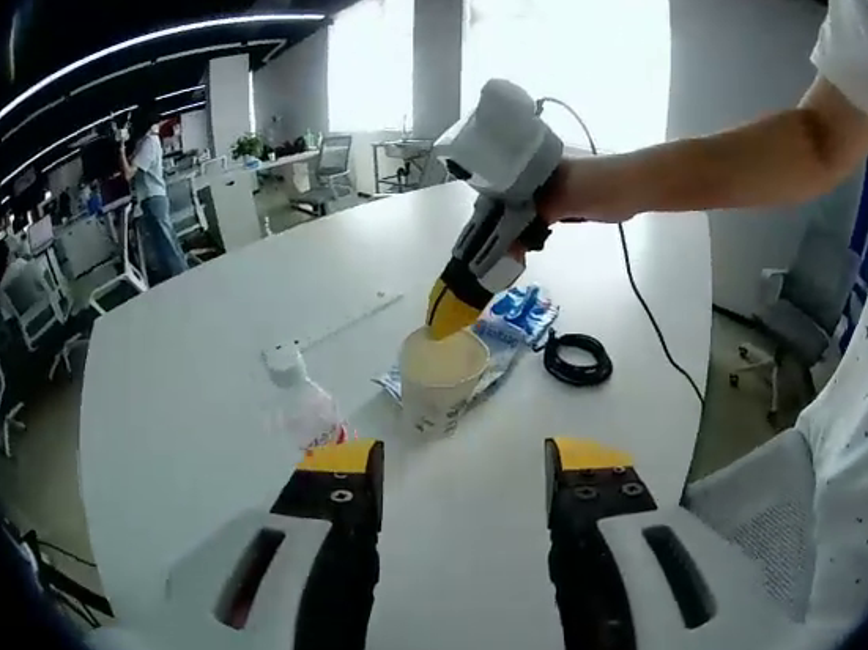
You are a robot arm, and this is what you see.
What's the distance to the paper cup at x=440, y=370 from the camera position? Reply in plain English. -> It's roughly 24.4 cm from the lens.
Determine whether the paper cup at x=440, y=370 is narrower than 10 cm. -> Yep.
